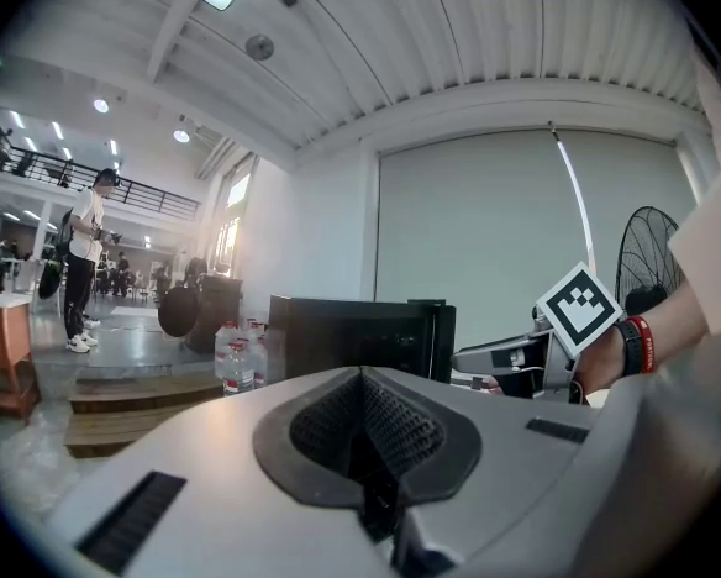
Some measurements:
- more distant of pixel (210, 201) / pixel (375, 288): pixel (210, 201)
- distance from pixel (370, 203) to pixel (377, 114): 3.4 ft
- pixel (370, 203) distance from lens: 5.7 ft
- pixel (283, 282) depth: 7.2 ft
